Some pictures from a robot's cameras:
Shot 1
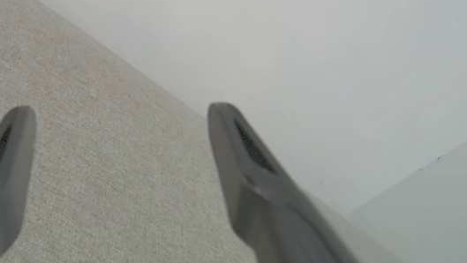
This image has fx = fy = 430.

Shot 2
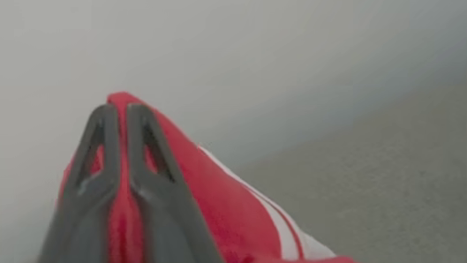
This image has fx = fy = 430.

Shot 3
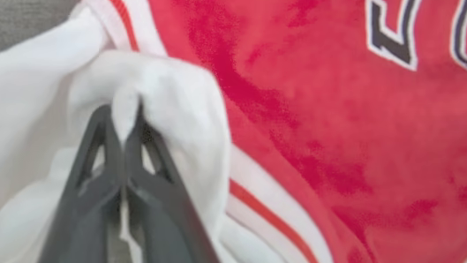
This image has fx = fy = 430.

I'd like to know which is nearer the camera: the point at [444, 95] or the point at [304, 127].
The point at [304, 127].
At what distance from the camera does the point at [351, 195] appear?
Roughly 6.6 in.
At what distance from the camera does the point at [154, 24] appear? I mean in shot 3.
Roughly 4.6 in.
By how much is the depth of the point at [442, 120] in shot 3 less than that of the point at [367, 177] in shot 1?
28.2 in.
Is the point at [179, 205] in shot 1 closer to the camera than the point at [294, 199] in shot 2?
Yes.
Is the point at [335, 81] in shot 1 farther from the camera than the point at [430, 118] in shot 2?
Yes.
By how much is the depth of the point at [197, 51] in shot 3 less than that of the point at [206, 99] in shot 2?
17.2 in.
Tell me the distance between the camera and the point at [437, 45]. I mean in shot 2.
Roughly 25.6 in.
